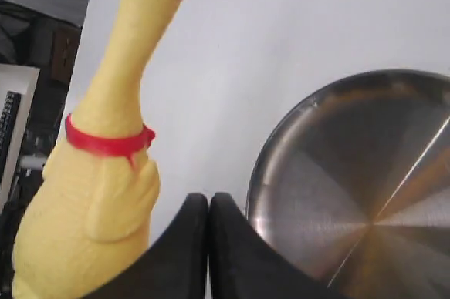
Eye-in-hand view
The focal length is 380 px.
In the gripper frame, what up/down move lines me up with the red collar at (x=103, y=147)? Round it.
Down by 1 inch
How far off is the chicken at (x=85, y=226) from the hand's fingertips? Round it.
7 inches
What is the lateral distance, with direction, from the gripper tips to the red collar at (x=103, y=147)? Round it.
Left by 3 inches
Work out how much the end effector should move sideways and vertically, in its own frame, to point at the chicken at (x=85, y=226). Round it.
Left by 3 inches, down by 3 inches
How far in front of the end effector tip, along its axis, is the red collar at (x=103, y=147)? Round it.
5 inches
